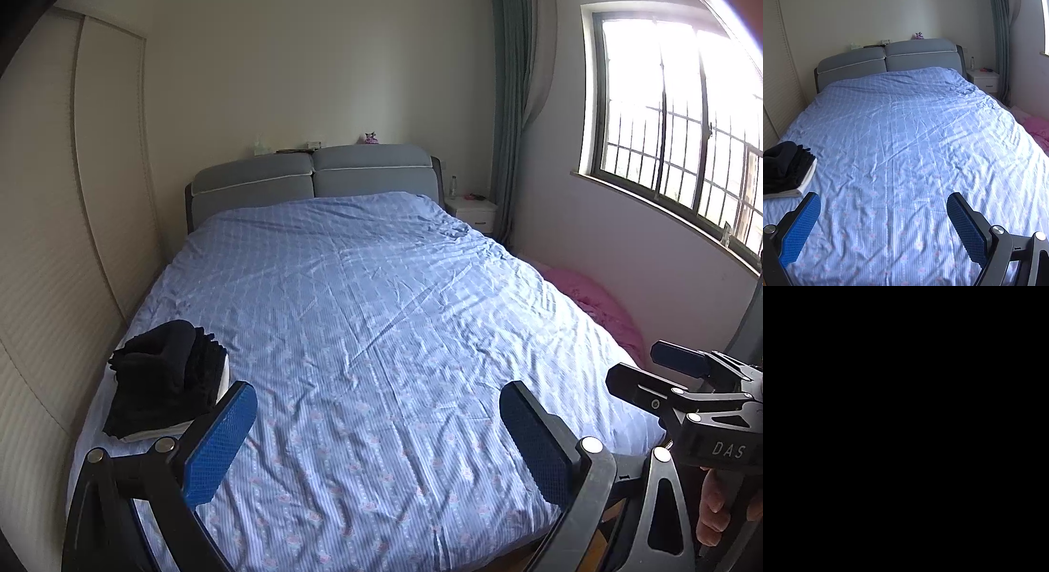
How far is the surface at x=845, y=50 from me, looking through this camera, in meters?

1.99

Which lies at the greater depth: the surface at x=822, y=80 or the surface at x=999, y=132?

surface at x=822, y=80

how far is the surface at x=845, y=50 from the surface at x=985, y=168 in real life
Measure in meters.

2.22

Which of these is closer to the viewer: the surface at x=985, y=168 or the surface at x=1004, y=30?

surface at x=985, y=168

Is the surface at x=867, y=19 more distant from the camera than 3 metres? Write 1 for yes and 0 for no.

0

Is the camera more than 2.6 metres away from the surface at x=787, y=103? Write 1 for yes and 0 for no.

0

